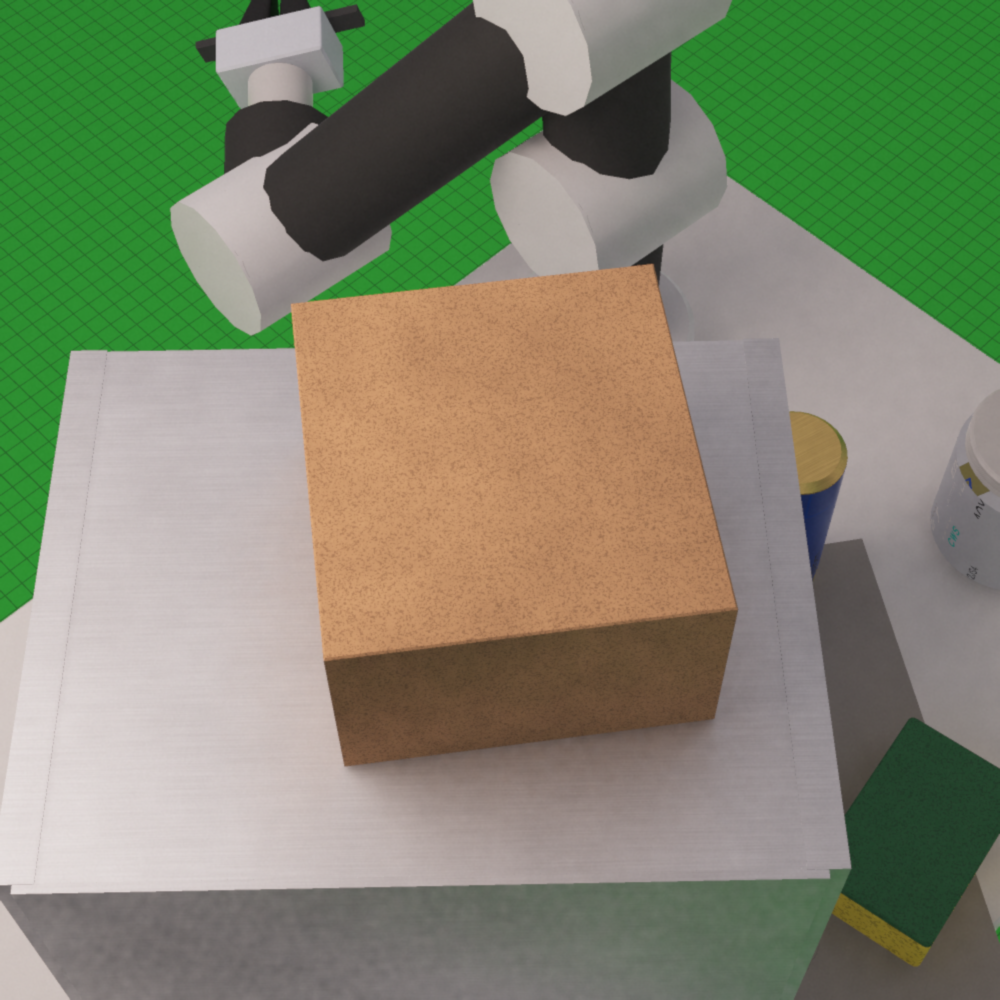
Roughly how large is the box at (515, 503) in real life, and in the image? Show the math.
True size ≈ 18.4 cm
Opposite edges: (491, 282), (542, 740)
Size in the image = sqrt((542 - 491)^2 + (740 - 282)^2) = 461 px
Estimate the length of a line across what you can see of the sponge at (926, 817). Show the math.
True size ≈ 11.1 cm
Opposite edges: (858, 929), (967, 750)
Size in the image = sqrt((967 - 858)^2 + (929 - 750)^2) = 210 px
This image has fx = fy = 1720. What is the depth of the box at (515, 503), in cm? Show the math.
Depth = focal length * true size / size in the image = 1720 * 18.4 / 461 = 68.7 cm
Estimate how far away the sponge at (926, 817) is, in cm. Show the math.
Depth = focal length * true size / size in the image = 1720 * 11.1 / 210 = 90.9 cm
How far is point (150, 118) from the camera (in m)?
2.410
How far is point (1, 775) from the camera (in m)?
0.947
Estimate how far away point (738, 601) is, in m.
0.715
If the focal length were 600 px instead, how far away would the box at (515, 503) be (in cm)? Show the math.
Depth = focal length * true size / size in the image = 600 * 18.4 / 461 = 23.9 cm
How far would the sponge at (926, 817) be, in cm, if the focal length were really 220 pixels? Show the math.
Depth = focal length * true size / size in the image = 220 * 11.1 / 210 = 11.6 cm
